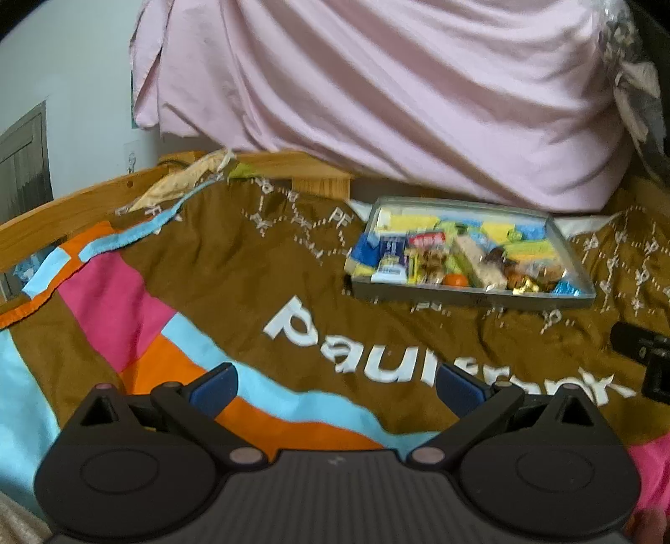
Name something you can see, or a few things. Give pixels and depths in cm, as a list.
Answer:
- tray [473,295]: 37.2 cm

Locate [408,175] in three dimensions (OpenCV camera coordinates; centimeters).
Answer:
(13.5, -22.1, 55.4)

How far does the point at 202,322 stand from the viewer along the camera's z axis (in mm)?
255

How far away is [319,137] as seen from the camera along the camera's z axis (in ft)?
1.808

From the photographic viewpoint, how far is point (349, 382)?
26.6cm

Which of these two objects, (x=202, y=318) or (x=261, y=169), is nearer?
(x=202, y=318)

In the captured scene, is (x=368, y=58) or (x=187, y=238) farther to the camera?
(x=368, y=58)

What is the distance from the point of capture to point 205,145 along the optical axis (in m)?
0.604

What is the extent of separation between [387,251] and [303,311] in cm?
19.6

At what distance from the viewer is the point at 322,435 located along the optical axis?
7.78 inches

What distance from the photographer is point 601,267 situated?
1.291 feet

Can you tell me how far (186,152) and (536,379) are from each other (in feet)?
2.417

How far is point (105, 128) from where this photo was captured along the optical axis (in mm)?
613

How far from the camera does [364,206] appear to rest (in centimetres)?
59.0

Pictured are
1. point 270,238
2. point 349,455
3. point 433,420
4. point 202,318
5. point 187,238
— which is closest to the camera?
point 349,455

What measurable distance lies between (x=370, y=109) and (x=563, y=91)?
18.69 inches

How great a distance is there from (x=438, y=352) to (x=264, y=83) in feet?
1.988

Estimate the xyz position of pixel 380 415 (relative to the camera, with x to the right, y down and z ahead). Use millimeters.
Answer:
(35, 102, 238)
